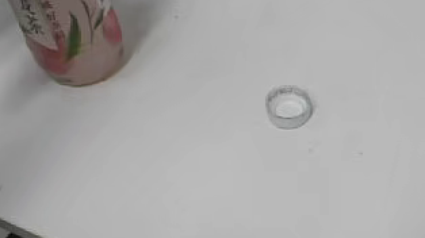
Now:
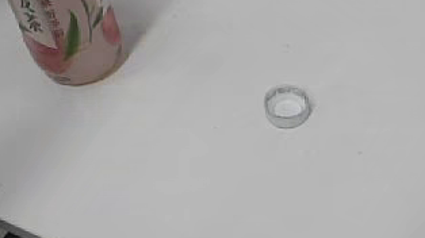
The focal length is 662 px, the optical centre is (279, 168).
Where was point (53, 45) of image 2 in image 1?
[54, 47]
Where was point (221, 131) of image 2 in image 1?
[221, 132]
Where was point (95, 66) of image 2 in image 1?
[96, 67]
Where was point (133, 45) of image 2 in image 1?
[135, 46]
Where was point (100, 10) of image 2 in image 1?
[101, 11]
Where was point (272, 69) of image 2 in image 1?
[273, 70]
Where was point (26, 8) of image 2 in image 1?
[27, 10]
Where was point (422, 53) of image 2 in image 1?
[423, 54]
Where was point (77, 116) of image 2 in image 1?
[78, 118]
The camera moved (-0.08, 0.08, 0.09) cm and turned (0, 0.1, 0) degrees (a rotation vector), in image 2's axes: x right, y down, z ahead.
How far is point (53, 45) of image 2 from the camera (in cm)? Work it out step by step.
Match in image 1: (54, 47)
Lens distortion: small
Without the rotation = (54, 47) rotated by (0, -0.1, 0) degrees = (53, 47)
Parallax in y = 47 − 45 = 2 px, too small to triangulate
Depth by eye ≈ 42.9 cm
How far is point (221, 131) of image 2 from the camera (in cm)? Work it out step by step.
Match in image 1: (221, 132)
Lens distortion: small
Without the rotation = (221, 132) rotated by (0, -0.1, 0) degrees = (220, 132)
Parallax in x = 220 − 221 = -1 px, too small to triangulate
Depth by eye ≈ 43.5 cm
